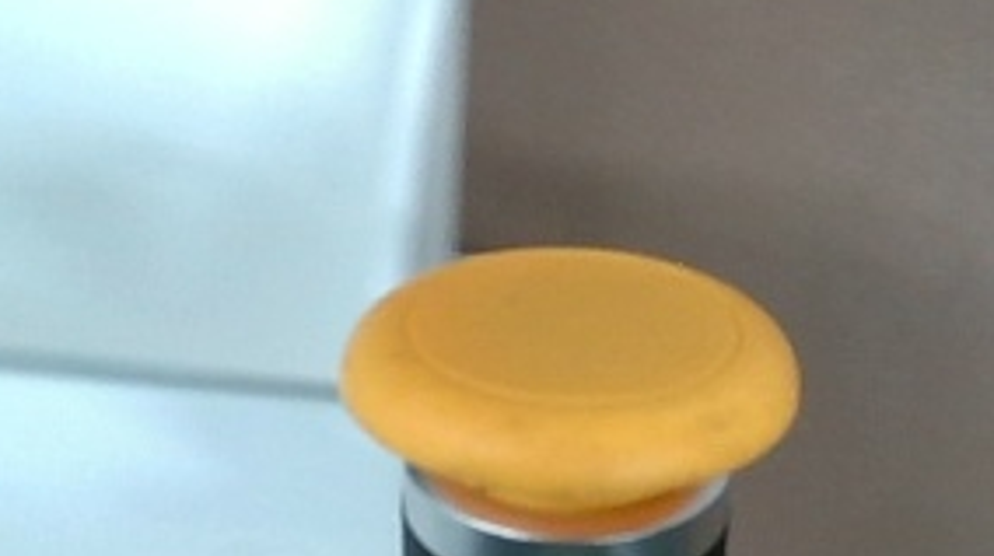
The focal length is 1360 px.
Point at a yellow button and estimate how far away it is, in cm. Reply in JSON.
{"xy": [551, 379], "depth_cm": 11.1}
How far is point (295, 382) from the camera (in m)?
0.254
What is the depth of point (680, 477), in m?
0.108
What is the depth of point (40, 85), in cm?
26.3
